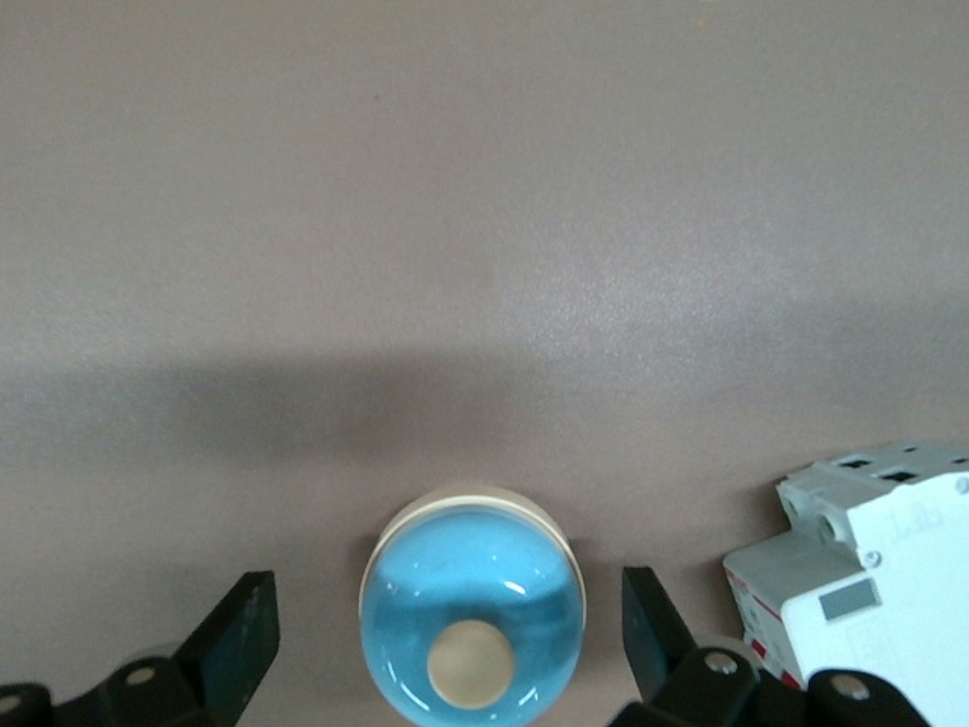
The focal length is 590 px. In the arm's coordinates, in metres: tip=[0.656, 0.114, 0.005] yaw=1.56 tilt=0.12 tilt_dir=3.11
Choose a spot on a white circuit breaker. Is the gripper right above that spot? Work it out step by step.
White circuit breaker: pixel (859, 589)
Going straight down, the gripper lands at: (449, 579)
Gap right in the picture ≈ 0.100 m
Gap up in the picture ≈ 0.004 m
Picture right, in the arm's axes = (cos(yaw), sin(yaw)) = (cos(1.56), sin(1.56)) = (0.011, 1.000)
Picture up, in the arm's axes = (-sin(yaw), cos(yaw)) = (-1.000, 0.011)
Move = gap right * picture right + gap up * picture up = 0.100 * (0.011, 1.000) + 0.004 * (-1.000, 0.011) = (-0.003, 0.100) m
Target = tip + move = (0.656, 0.114) + (-0.003, 0.100) = (0.653, 0.214) m
Length of the move = sqrt((-0.003)^2 + 0.100^2) = 0.100 m
Lined up (within 0.02 m)? 0.100 >= 0.02, so no
